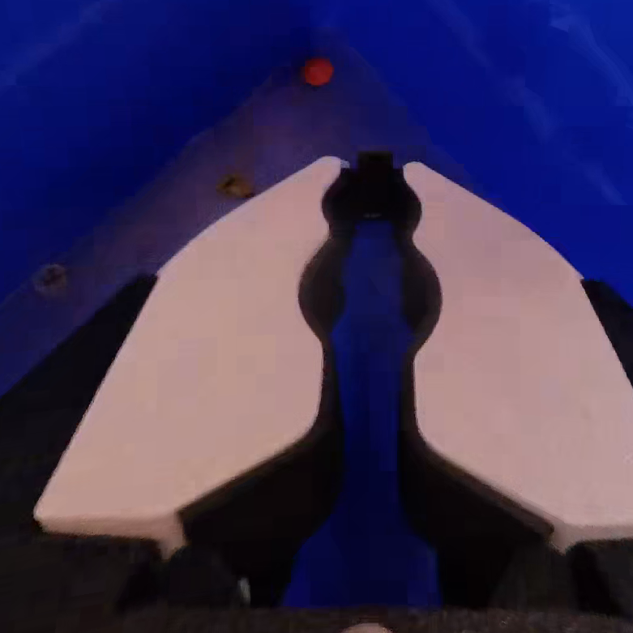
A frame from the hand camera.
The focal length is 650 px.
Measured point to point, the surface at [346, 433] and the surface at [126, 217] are 8.1 cm apart.
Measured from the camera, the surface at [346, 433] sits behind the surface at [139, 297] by 8.9 cm.
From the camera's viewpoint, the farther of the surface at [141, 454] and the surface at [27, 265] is the surface at [27, 265].
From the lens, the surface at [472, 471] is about 7.0 cm away.
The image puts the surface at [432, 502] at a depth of 7.4 cm.
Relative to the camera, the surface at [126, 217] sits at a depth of 17.3 cm.
